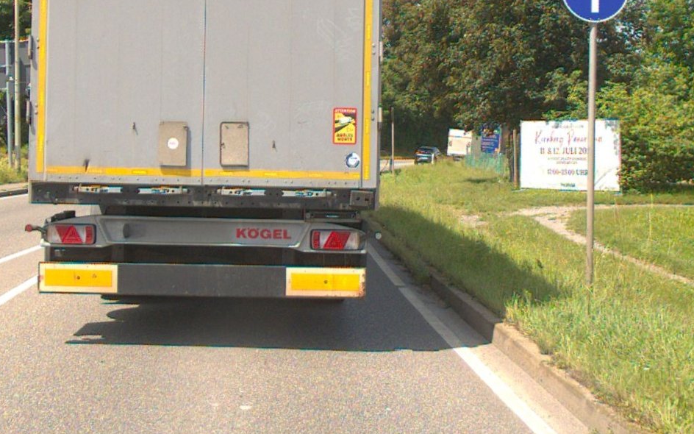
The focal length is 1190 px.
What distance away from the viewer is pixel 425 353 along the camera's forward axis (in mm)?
8702

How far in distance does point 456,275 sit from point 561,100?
951 inches

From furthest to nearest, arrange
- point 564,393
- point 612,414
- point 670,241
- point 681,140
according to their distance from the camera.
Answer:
point 681,140 > point 670,241 > point 564,393 > point 612,414

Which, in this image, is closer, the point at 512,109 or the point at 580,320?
the point at 580,320

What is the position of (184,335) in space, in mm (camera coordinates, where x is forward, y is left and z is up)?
(9209, 1265, -872)

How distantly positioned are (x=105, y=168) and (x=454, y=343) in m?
2.94

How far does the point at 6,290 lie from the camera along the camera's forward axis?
453 inches

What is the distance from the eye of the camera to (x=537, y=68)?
35.7 meters

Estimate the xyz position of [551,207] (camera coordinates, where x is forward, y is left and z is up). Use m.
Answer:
(28.41, -4.78, 0.22)

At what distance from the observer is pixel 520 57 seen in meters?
35.2

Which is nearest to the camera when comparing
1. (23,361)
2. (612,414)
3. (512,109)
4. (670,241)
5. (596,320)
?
(612,414)

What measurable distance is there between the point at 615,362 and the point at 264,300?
4914 millimetres

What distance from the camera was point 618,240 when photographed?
20.1 m

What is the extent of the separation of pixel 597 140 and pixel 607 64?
4.53m

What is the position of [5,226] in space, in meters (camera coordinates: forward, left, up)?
(19.61, 5.72, -0.17)

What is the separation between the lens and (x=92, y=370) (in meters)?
7.86

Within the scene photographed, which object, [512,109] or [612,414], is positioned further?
[512,109]

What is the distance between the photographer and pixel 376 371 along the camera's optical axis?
811 cm

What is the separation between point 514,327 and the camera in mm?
9079

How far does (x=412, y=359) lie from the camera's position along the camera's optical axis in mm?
8517

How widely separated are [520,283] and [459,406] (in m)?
3.95

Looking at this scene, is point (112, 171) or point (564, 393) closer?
point (564, 393)

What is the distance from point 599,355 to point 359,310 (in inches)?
145
